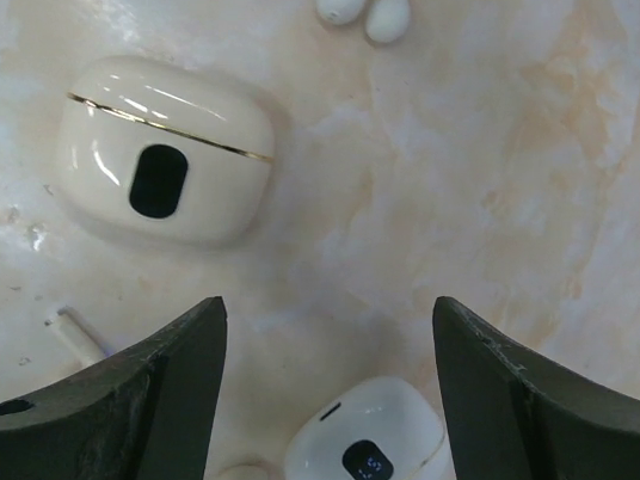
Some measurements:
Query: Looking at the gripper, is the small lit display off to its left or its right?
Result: right
